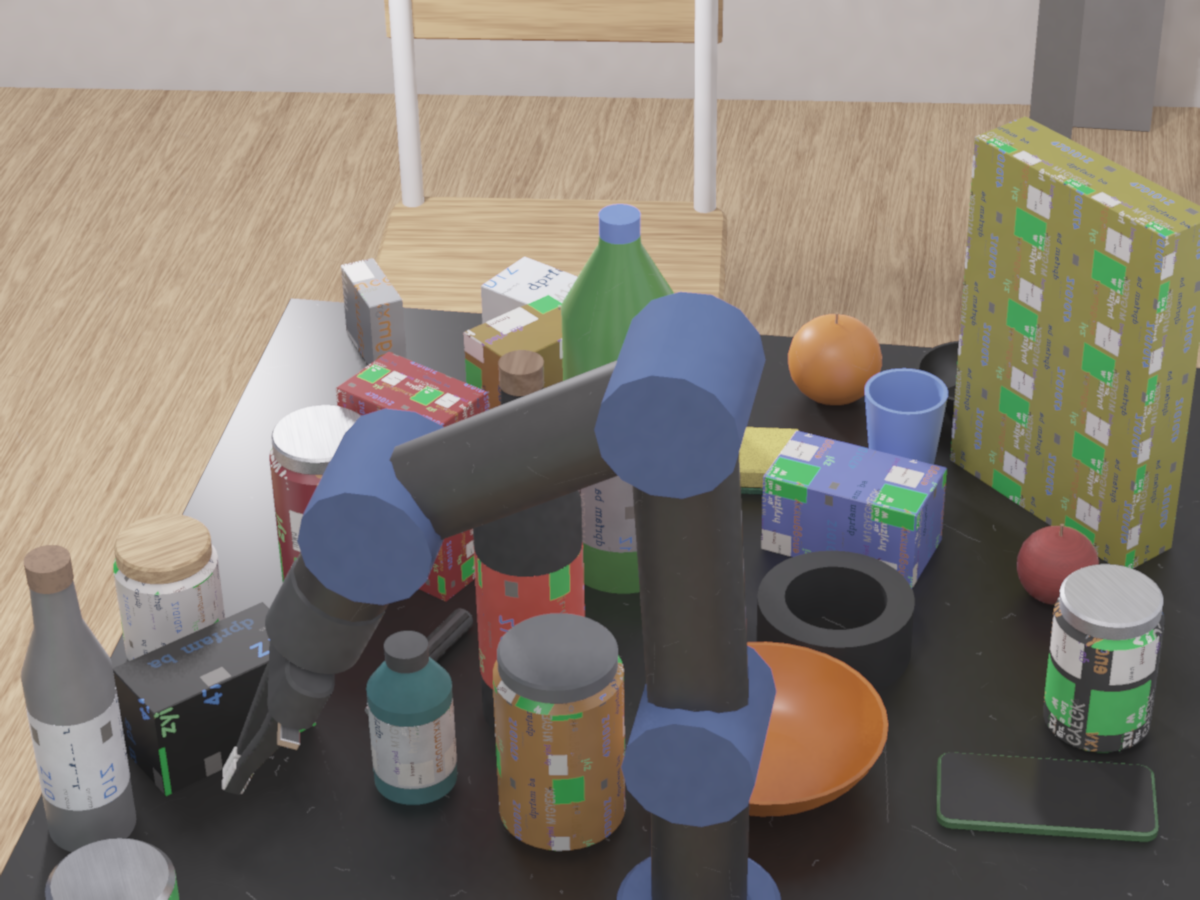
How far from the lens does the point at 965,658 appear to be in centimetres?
193.5

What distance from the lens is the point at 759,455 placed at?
2.113 meters

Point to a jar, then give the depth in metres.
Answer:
(1104,658), 1.791 metres

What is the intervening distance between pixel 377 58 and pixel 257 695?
9.981ft

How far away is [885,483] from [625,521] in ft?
0.673

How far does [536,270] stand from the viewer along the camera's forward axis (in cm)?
220.9

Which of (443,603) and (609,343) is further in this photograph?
(443,603)

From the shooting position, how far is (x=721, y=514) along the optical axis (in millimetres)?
1479

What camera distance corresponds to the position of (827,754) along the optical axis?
1.842 m

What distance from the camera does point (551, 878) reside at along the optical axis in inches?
68.95

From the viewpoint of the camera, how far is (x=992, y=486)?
211.1 cm

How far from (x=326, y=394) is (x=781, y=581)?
19.75 inches

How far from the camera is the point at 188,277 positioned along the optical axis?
13.536 feet

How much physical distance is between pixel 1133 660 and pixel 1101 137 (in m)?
2.798

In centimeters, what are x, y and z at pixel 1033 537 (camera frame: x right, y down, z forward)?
(33.0, 6.7, 197.2)

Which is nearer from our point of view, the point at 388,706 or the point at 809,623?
the point at 388,706

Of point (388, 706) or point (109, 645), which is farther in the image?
point (109, 645)

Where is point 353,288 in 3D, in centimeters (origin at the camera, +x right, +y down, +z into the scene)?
(-21.5, -14.1, 225.9)
